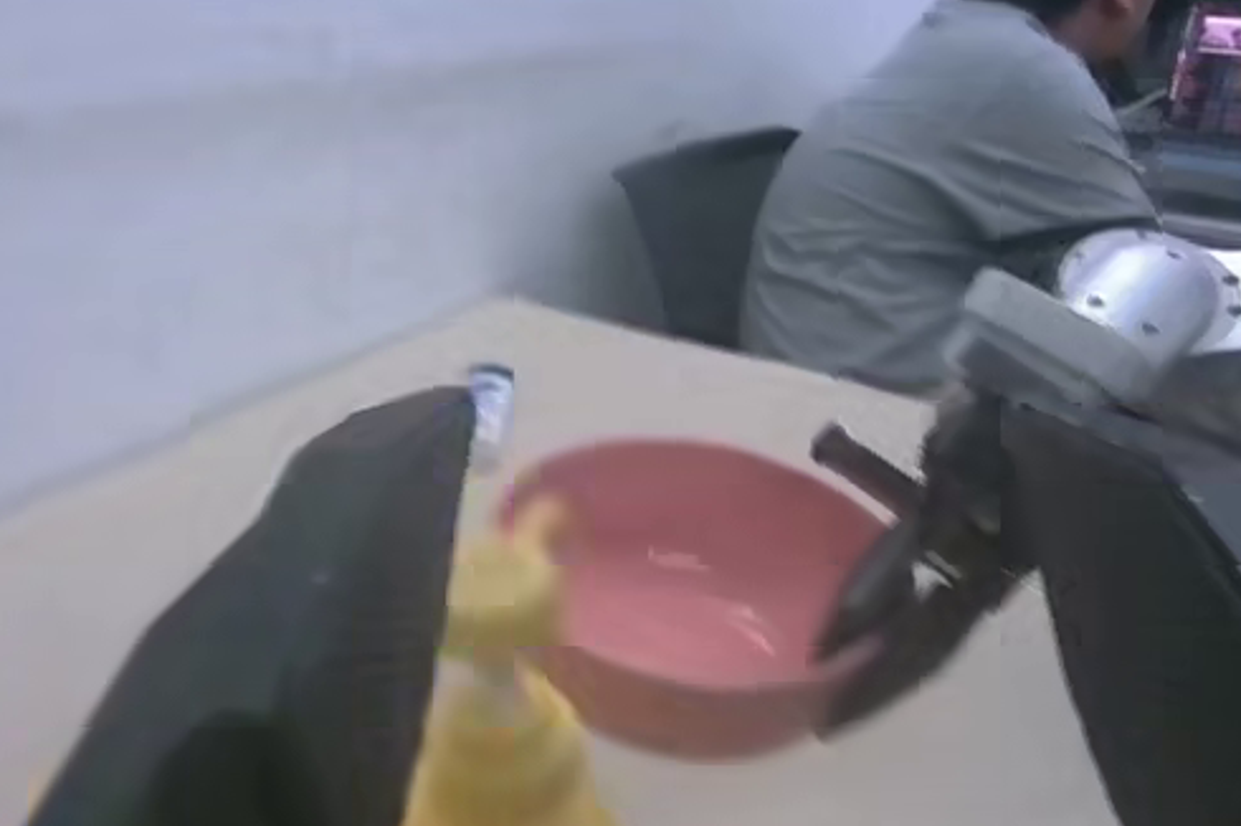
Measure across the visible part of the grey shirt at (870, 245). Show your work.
True span ≈ 44.9 cm
Edge pixels: (745, 343), (1089, 76)
Span in pixels = sqrt((1089 - 745)^2 + (343 - 76)^2) = 435 px
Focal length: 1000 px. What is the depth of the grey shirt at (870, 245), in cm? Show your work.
Distance from the camera = focal length * true span / span in pixels = 1000 * 44.9 / 435 = 103.2 cm
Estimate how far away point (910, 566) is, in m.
0.290
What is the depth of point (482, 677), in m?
0.216
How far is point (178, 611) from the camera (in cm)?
6.8
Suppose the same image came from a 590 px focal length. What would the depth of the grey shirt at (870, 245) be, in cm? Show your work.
Distance from the camera = focal length * true span / span in pixels = 590 * 44.9 / 435 = 60.9 cm
